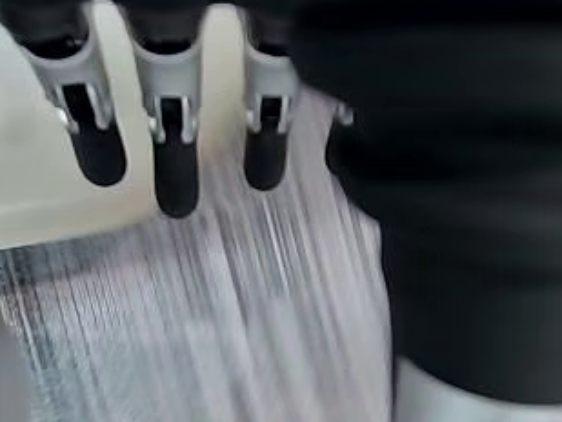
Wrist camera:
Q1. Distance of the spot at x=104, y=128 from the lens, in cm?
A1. Roughly 16 centimeters.

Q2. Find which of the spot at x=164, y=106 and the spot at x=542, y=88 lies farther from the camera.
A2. The farther one is the spot at x=164, y=106.

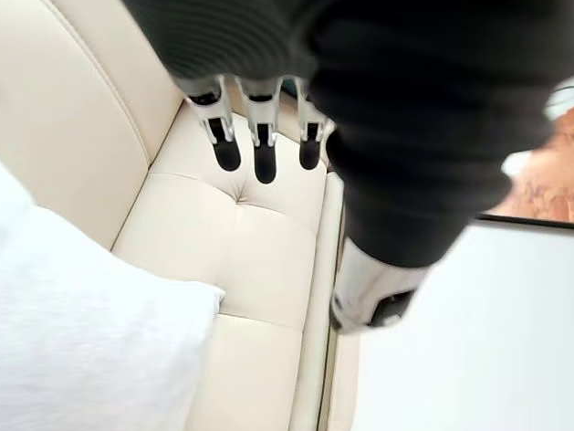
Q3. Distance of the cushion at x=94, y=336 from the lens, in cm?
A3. Roughly 19 centimeters.

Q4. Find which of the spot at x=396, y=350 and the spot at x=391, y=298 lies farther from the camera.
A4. The farther one is the spot at x=396, y=350.

